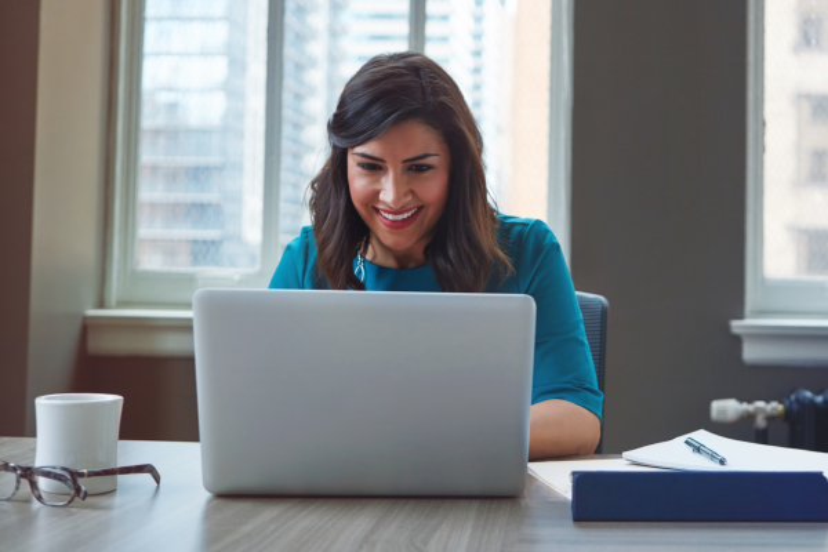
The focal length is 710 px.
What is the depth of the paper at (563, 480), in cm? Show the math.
Edge pixels: (539, 480), (659, 469)
Physical size parallel to the image plane ~ 13.7 cm
Size in the image = sqrt((659 - 539)**2 + (480 - 469)**2) = 121 px
Distance from the camera = focal length * physical size / size in the image = 710 * 13.7 / 121 = 80.4 cm
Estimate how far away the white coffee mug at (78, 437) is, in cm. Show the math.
Edge pixels: (88, 393), (88, 494)
Physical size parallel to the image plane ~ 10.1 cm
Size in the image = 494 - 393 = 101 px
Distance from the camera = focal length * physical size / size in the image = 710 * 10.1 / 101 = 71.0 cm
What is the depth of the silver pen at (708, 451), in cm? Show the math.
Edge pixels: (684, 440), (726, 464)
Physical size parallel to the image plane ~ 5.6 cm
Size in the image = sqrt((726 - 684)**2 + (464 - 440)**2) = 48 px
Distance from the camera = focal length * physical size / size in the image = 710 * 5.6 / 48 = 82.8 cm
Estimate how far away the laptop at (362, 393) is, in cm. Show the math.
Edge pixels: (197, 390), (530, 395)
Physical size parallel to the image plane ~ 30.5 cm
Size in the image = sqrt((530 - 197)**2 + (395 - 390)**2) = 333 px
Distance from the camera = focal length * physical size / size in the image = 710 * 30.5 / 333 = 65.0 cm
